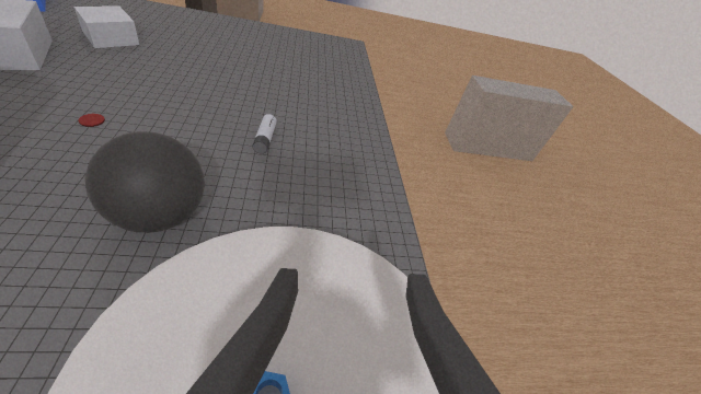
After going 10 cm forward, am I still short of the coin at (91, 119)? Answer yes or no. yes
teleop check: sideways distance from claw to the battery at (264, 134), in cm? 8.9 cm left
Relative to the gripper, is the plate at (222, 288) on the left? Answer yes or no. yes
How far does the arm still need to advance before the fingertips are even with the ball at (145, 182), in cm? 7.1 cm
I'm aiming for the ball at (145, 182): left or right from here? left
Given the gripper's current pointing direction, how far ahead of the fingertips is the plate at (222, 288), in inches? 2.4 in
